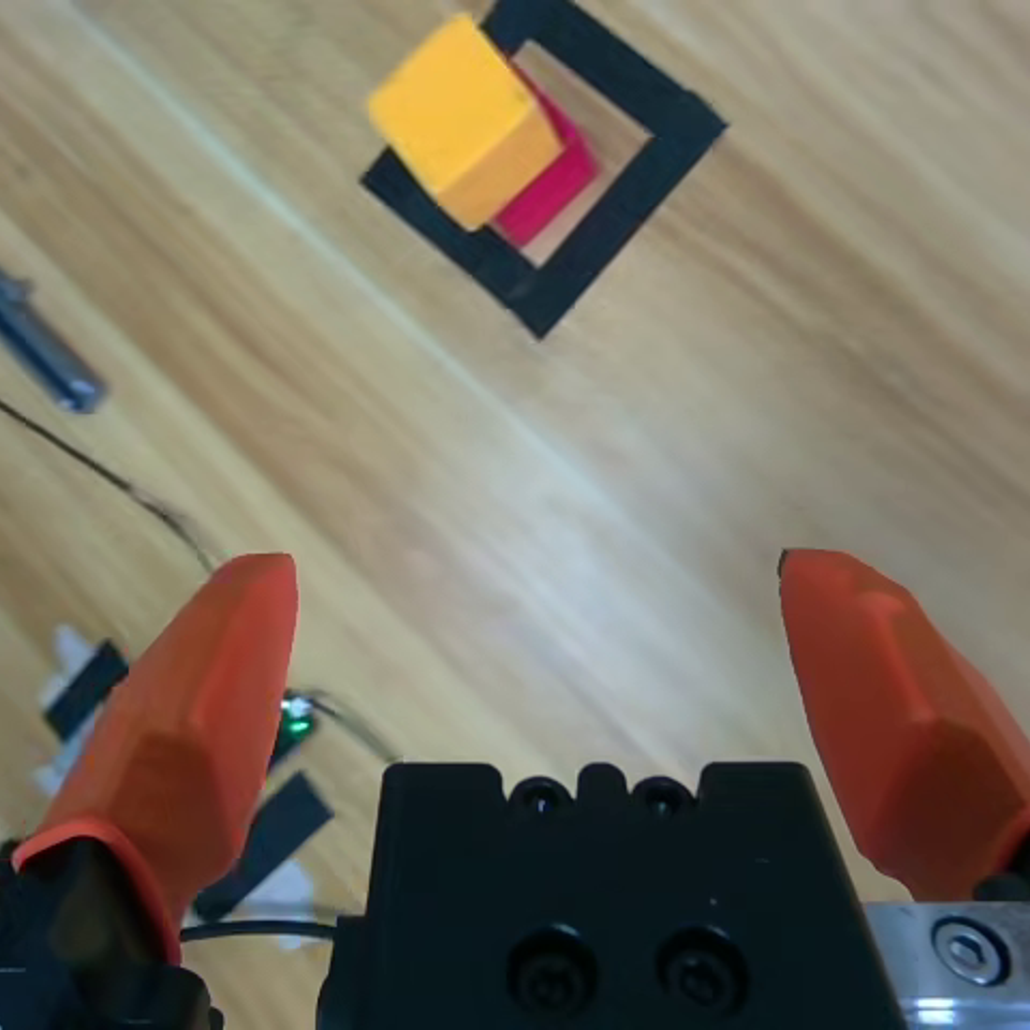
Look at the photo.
Operator: For my lab report, what is the width of the yellow cube? Tell me briefly.
Robot: About 4.9 cm, judging by the image.
Operator: Tell me the distance from the viewpoint to the yellow cube. Tell me briefly.
Robot: Roughly 24.5 cm from the viewpoint.
